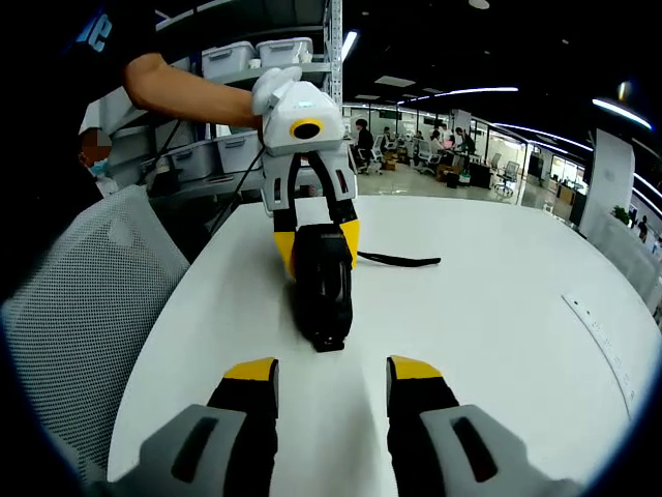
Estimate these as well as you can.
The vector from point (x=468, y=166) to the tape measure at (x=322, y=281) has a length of 505.8 centimetres.
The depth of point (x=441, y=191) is 335.7 centimetres.
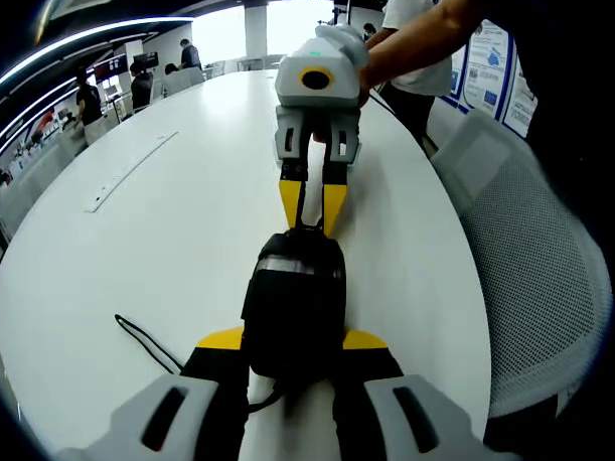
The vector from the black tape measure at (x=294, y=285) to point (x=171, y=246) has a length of 17.7 centimetres.
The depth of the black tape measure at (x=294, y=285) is 8.6 centimetres.
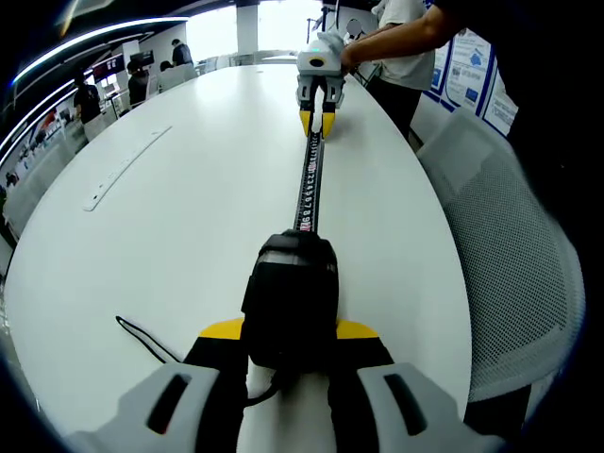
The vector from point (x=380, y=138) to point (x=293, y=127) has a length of 18.5 centimetres.
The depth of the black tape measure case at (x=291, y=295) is 8.4 centimetres.
